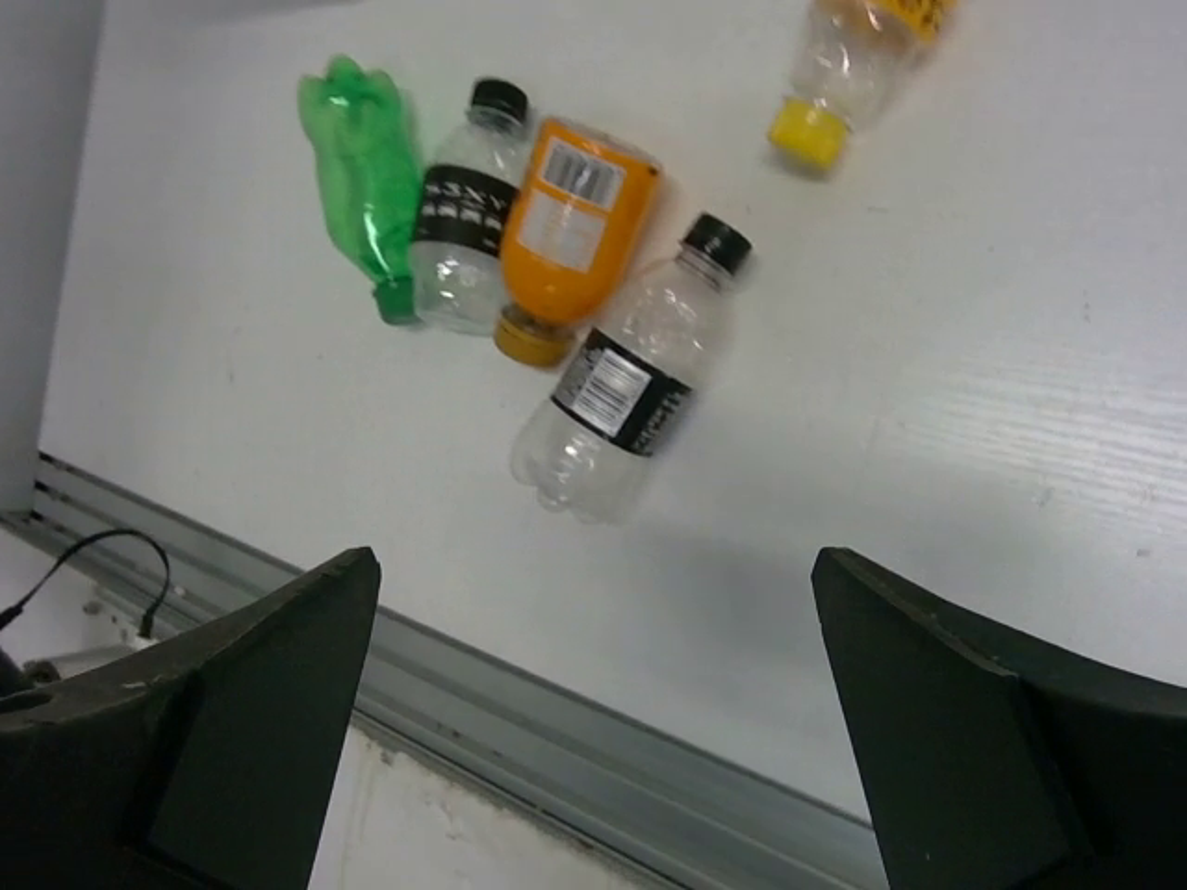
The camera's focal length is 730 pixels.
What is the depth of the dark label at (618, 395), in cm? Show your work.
Physical span ~ 5.5 cm
Endpoints: (571, 365), (670, 428)
Apparent span = sqrt((670 - 571)**2 + (428 - 365)**2) = 117 px
Distance = focal length * physical span / apparent span = 730 * 5.5 / 117 = 34.3 cm
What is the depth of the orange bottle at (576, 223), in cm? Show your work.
Physical span ~ 11.6 cm
Endpoints: (529, 362), (607, 136)
Apparent span = sqrt((607 - 529)**2 + (362 - 136)**2) = 239 px
Distance = focal length * physical span / apparent span = 730 * 11.6 / 239 = 35.4 cm
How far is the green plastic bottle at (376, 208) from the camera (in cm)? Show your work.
Physical span ~ 16.5 cm
Endpoints: (341, 57), (404, 324)
Apparent span = sqrt((404 - 341)**2 + (324 - 57)**2) = 274 px
Distance = focal length * physical span / apparent span = 730 * 16.5 / 274 = 44.0 cm
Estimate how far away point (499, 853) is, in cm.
41.4
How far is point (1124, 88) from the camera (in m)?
0.289
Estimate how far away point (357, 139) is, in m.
0.432
